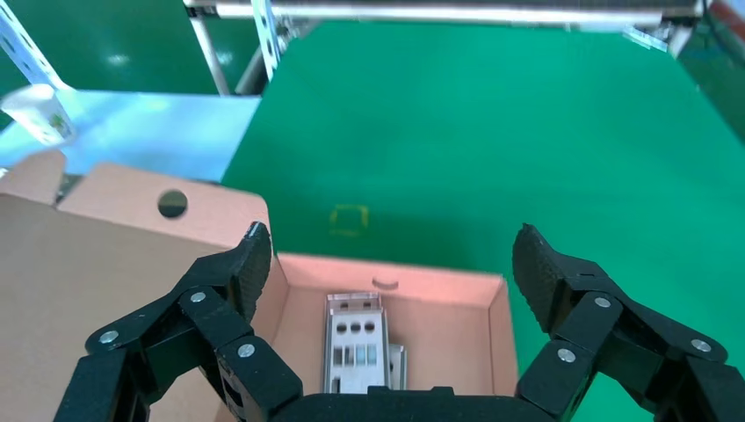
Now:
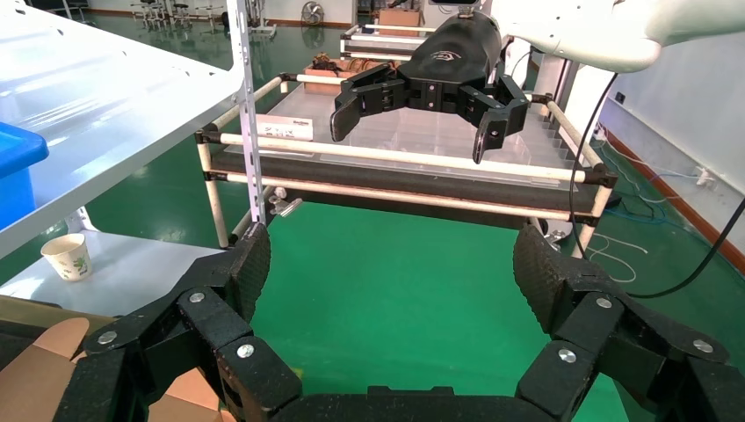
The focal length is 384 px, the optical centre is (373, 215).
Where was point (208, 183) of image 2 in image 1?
[195, 22]
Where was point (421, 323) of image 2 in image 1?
[511, 142]
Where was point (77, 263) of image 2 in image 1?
[53, 121]
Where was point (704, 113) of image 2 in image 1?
out of view
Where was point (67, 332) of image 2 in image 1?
[39, 173]
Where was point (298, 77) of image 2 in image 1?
out of view
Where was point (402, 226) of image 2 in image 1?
[460, 35]
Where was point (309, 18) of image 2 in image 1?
out of view
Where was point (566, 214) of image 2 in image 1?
[657, 18]
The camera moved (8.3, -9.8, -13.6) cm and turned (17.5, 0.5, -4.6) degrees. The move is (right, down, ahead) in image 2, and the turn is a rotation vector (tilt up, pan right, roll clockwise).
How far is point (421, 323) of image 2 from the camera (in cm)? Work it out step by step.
Match in image 1: (511, 142)
Lens distortion: small
With the camera's turn undone = (511, 142) rotated by (-17.5, -0.5, 4.6) degrees = (507, 271)
Disparity in x = 507 − 421 = 86 px
Pixels from centre = 507 − 373 = 134 px
Depth = (focal length × move right − pixels from centre × move ahead) / disparity = (384 × 8.3 − 134 × (-13.6)) / 86 = (3187.2 − (-1822.4)) / 86 = 5009.6 / 86 = 58.3 cm
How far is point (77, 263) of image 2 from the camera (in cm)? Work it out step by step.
Match in image 1: (53, 121)
Lens distortion: small
With the camera's turn undone = (53, 121) rotated by (-17.5, -0.5, 4.6) degrees = (63, 215)
Disparity in y = 215 − 263 = -48 px
Pixels from centre = 215 − 215 = 0 px
Depth = (focal length × move down − pixels from centre × move ahead) / disparity = (384 × (-9.8) − 0 × (-13.6)) / (-48) = (-3763.2 − 0) / (-48) = -3763.2 / (-48) = 78.4 cm
